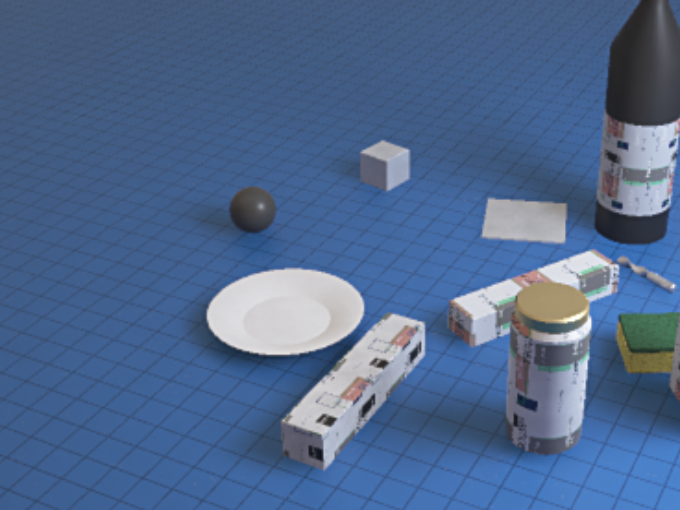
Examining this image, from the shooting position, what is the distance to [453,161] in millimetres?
1568

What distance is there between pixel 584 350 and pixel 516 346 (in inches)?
2.33

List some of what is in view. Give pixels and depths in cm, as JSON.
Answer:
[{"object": "plate", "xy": [285, 311], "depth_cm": 125.1}, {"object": "tile", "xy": [525, 220], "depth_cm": 141.2}]

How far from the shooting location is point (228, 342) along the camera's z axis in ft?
3.871

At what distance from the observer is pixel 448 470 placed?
1.026 m

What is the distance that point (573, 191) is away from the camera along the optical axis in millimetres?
1482

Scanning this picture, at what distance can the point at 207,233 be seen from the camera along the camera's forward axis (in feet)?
4.638

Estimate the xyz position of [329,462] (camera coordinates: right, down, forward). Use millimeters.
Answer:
(-9, 187, 1037)

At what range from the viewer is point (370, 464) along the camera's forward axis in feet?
3.400

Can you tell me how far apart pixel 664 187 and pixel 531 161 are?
10.51 inches

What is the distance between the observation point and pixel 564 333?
0.970m

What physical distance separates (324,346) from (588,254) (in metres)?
0.326

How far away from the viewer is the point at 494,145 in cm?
161.1

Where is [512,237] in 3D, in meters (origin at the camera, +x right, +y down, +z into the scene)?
(0.209, -0.021, 1.378)

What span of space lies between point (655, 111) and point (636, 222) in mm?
142
